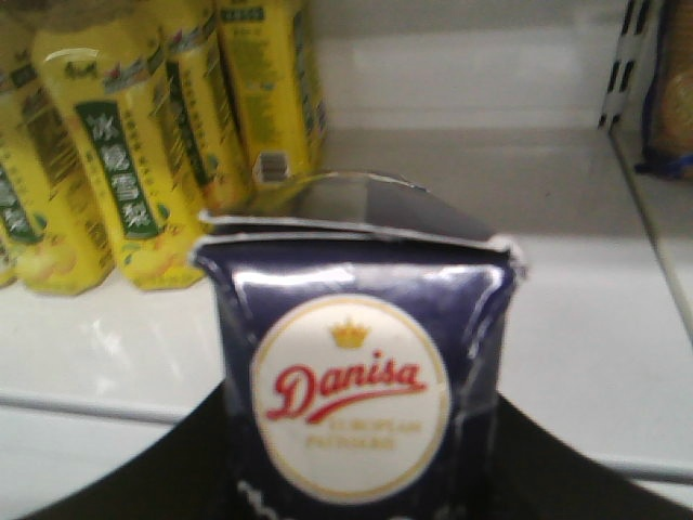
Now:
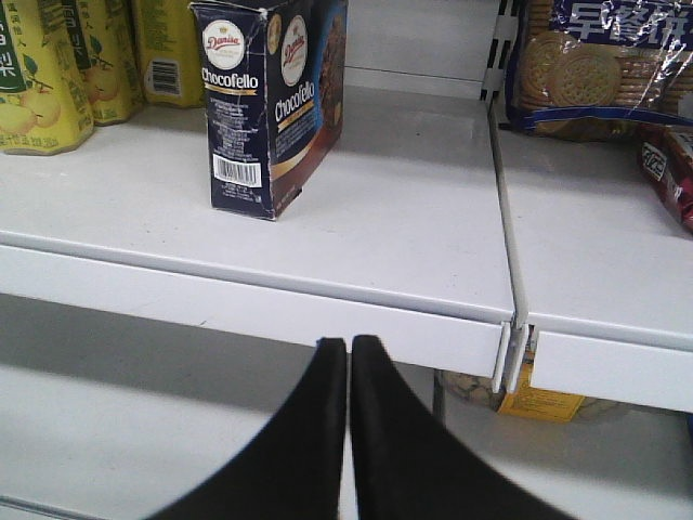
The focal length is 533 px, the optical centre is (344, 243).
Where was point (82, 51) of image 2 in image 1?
[200, 169]
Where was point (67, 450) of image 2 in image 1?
out of view
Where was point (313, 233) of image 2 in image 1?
hidden
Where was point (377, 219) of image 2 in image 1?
[546, 335]
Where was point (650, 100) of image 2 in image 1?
out of view
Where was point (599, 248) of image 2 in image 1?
out of view
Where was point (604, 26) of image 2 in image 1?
out of view
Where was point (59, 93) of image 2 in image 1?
[189, 229]
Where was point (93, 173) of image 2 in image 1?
hidden
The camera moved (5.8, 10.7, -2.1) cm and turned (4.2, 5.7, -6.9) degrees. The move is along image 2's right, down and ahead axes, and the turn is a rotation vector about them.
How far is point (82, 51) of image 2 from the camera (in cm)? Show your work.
Match in image 1: (200, 169)
Lens distortion: small
Corrected for the turn = (200, 169) rotated by (-4.2, -5.7, 6.9) degrees = (151, 186)
Shift in y = 186 - 51 = 135 px
Pixels from centre = 186 - 243 = -57 px
Depth = (focal length · move down - pixels from centre · move ahead) / shift = (533 · 10.7 - (-57) · (-2.1)) / 135 = (5703.1 - 119.7) / 135 = 5583.4 / 135 = 41.4 cm
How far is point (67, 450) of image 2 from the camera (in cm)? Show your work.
Match in image 1: out of view, so can't triangulate
Estimated depth ≈ 54.3 cm
